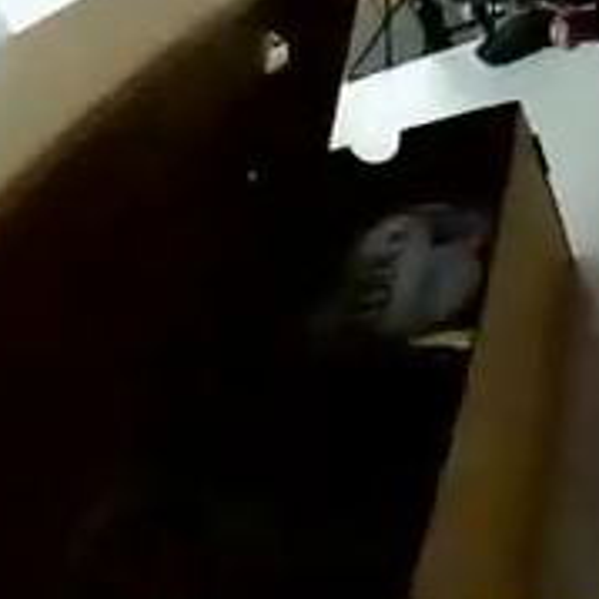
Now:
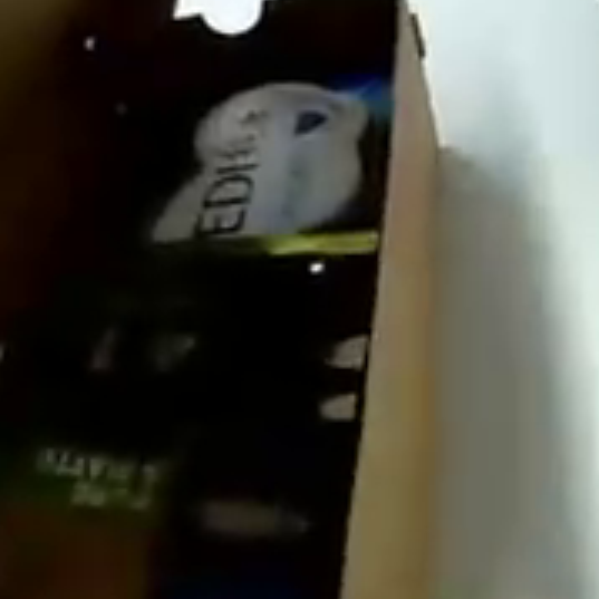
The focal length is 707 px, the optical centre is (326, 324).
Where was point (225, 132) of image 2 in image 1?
[371, 249]
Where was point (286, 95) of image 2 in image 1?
[423, 215]
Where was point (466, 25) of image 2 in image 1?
[590, 145]
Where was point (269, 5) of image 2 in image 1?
[406, 135]
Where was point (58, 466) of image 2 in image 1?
[209, 510]
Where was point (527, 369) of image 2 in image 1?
out of view
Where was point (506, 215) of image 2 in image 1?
out of view
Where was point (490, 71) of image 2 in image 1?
out of view
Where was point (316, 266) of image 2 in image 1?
[443, 355]
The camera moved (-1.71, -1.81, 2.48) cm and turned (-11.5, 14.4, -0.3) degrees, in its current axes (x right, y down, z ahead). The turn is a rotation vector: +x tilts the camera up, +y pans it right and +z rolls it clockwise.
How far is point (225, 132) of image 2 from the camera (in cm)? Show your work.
In image 1: (371, 249)
Lens distortion: too large to triangulate
Depth ≈ 26.2 cm
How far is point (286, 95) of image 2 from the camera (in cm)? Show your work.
In image 1: (423, 215)
Lens distortion: too large to triangulate
Depth ≈ 27.0 cm
